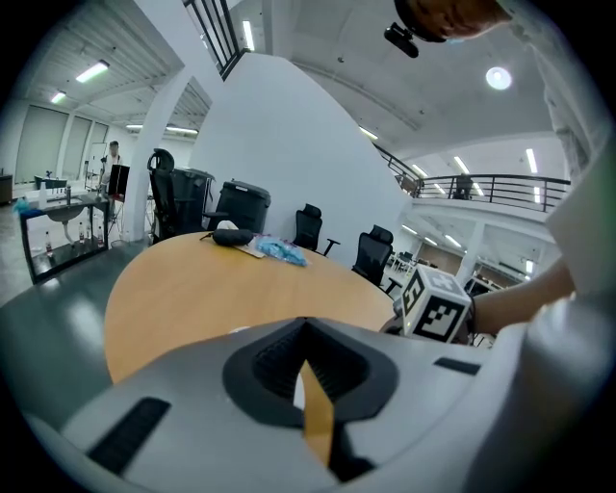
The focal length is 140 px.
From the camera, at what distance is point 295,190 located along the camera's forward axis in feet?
6.984

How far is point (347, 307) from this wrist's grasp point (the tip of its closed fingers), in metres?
0.388

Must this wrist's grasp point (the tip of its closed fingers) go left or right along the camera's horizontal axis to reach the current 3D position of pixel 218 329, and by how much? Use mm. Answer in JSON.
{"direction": "left", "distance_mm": 164}

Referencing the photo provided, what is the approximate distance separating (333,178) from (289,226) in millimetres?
1045

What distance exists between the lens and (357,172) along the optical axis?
2190 millimetres

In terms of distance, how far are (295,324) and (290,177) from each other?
2.262 m

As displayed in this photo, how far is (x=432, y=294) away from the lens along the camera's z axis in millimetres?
125

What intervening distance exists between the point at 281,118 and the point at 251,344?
2.662 meters

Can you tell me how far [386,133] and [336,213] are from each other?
406.3 cm

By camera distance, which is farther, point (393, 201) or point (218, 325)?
point (393, 201)

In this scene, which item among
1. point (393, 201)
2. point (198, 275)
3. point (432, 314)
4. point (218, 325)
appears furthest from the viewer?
point (393, 201)

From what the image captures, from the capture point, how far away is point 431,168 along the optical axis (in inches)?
144.92

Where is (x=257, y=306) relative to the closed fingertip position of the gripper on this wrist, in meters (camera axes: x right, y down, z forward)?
(-0.121, 0.087, 0.204)

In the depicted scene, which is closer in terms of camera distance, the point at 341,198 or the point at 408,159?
the point at 341,198

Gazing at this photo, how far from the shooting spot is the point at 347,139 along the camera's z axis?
6.603 feet

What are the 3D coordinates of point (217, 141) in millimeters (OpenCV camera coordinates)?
(-1374, -1631, 1748)

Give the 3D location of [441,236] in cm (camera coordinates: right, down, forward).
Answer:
(508.5, -37.2, 429.1)

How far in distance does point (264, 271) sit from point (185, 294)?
0.864 ft

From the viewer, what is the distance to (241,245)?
569mm

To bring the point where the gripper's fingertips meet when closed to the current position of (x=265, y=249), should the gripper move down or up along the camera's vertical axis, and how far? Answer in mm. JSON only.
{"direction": "up", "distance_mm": 38}

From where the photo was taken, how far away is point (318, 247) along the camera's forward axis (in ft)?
7.929

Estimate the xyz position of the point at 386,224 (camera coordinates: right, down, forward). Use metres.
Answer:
(1.526, -0.408, 2.535)

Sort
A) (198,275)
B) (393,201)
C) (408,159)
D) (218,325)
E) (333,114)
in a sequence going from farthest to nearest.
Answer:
1. (408,159)
2. (393,201)
3. (333,114)
4. (198,275)
5. (218,325)

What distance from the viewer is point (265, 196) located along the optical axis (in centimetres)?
154.9

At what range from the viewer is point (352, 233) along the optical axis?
2461mm

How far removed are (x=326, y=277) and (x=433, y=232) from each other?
5.998 meters

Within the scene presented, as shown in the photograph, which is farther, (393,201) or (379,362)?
(393,201)
